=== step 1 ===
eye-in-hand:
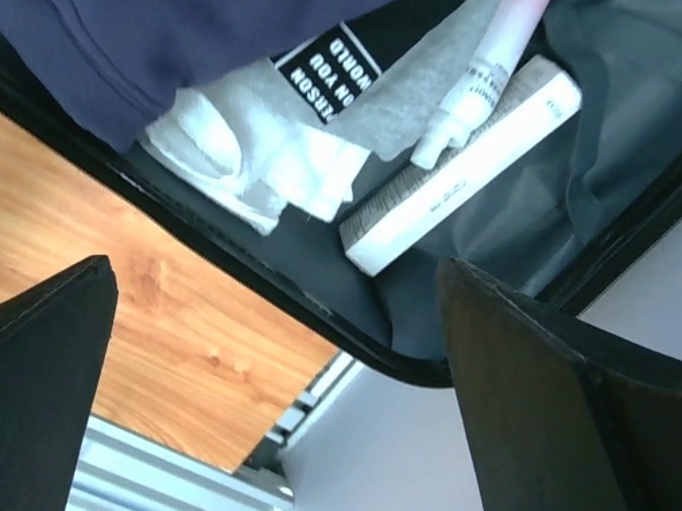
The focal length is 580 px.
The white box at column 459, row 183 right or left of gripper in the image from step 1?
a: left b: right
b

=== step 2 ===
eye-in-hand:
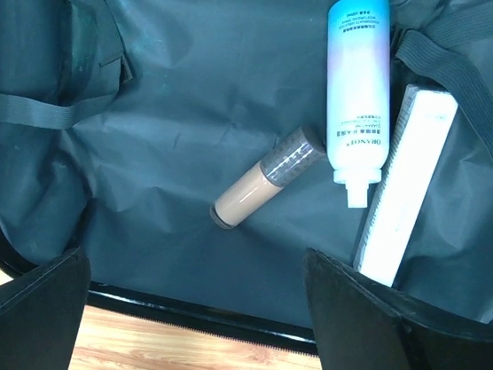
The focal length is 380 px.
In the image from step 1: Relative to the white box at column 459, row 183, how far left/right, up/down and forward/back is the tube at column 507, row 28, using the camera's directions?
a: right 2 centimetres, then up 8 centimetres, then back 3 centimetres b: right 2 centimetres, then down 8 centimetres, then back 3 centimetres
a

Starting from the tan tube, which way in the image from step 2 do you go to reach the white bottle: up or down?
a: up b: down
a

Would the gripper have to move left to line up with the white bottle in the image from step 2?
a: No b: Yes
a

